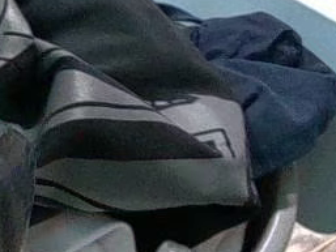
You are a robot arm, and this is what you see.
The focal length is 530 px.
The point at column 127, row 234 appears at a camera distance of 28.2cm.
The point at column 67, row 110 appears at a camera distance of 22.6cm.
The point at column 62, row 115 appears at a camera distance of 22.5cm.
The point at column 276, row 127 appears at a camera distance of 33.0cm.
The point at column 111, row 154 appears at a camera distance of 23.2cm.
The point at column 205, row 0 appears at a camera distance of 46.5cm.
